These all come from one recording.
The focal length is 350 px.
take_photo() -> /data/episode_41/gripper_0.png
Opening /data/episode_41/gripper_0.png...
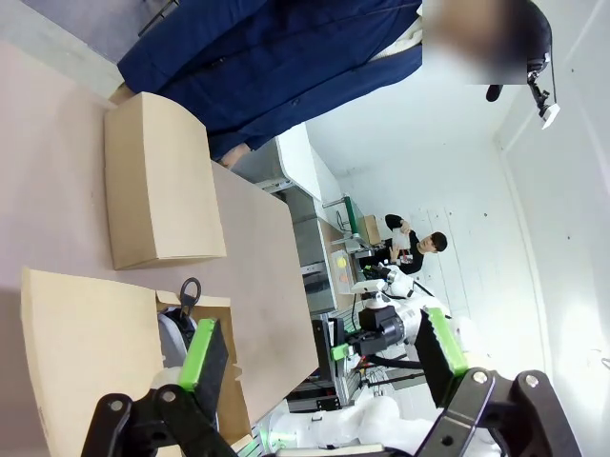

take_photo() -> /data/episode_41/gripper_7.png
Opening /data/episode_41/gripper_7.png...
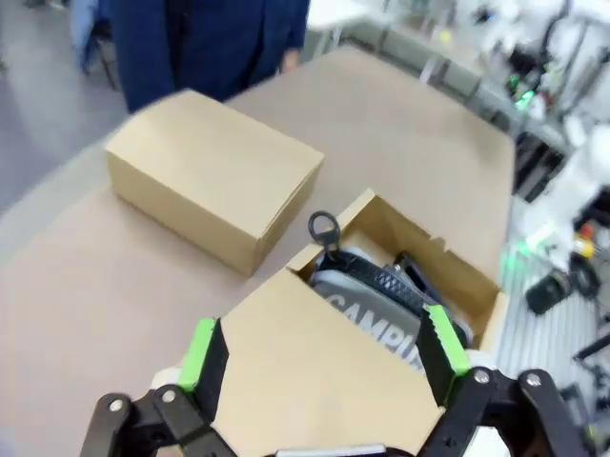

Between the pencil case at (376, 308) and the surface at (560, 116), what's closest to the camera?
The pencil case at (376, 308).
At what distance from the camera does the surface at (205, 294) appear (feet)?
1.3 ft.
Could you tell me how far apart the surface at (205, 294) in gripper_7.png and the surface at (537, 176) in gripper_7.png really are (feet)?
6.3 ft.
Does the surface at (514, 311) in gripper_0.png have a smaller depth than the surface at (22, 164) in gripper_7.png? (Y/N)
N.
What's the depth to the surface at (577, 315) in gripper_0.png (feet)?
7.5 ft.
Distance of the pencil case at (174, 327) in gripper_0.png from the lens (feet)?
1.3 ft.
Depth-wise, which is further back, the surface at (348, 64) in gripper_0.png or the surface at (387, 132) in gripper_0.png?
The surface at (387, 132) in gripper_0.png.
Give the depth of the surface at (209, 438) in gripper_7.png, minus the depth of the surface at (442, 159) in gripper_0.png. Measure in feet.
-12.4 ft.
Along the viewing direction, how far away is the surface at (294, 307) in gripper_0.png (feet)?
3.5 ft.
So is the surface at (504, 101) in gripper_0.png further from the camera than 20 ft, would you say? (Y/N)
N.
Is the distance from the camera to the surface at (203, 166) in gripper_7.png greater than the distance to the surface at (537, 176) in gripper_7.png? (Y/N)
N.
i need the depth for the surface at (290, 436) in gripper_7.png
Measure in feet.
0.8 ft.
